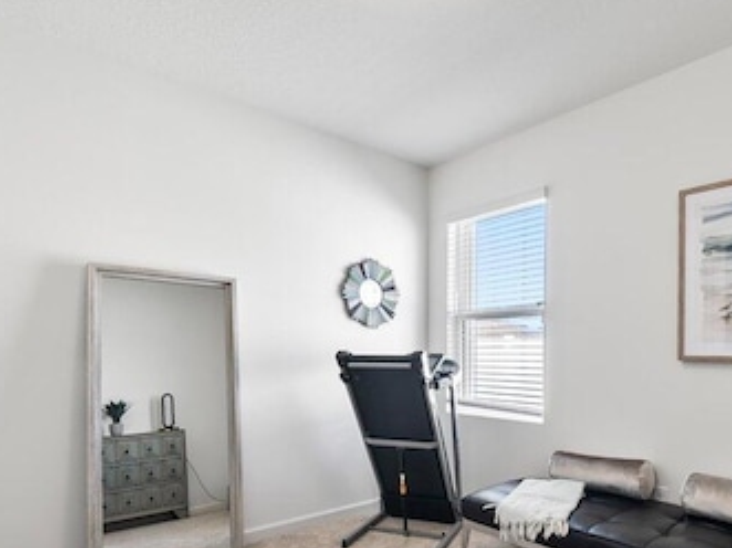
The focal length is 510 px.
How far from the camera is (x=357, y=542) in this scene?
3068mm

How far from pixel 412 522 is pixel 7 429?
2.35 meters

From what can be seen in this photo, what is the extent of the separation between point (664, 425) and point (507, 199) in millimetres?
1823

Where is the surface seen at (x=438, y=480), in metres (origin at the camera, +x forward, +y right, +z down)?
(3.05, 0.48, 1.32)

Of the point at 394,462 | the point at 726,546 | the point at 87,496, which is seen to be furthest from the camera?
the point at 394,462

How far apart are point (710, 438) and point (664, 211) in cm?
122

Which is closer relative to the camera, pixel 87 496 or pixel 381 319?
pixel 87 496

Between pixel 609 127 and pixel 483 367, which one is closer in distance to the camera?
pixel 609 127

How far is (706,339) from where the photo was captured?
2361 mm

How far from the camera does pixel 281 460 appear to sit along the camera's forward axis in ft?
11.1

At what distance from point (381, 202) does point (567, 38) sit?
1824mm

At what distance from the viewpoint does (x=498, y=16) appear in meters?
2.48

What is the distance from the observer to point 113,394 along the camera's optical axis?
113 inches

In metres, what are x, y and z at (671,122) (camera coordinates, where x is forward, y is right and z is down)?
(2.72, 1.67, -0.79)

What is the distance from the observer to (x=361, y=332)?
386 centimetres

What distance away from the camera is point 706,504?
2.03m

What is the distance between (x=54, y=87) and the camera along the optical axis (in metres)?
3.00

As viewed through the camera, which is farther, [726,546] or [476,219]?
[476,219]

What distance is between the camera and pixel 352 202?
3.94 m

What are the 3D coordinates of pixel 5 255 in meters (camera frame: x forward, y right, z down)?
(2.76, -1.69, -0.05)

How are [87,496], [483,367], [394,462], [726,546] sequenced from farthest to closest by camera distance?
[483,367] → [394,462] → [87,496] → [726,546]

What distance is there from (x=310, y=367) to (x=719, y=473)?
2546 mm

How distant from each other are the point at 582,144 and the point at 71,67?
9.31 ft
